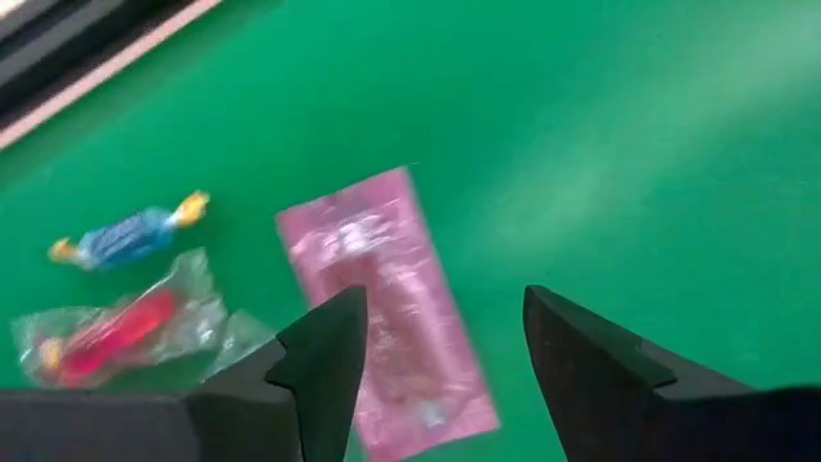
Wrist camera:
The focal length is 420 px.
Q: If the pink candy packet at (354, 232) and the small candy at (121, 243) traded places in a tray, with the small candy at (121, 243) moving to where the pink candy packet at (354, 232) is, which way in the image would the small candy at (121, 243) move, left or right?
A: right
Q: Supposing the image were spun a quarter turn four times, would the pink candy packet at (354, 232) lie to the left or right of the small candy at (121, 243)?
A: right
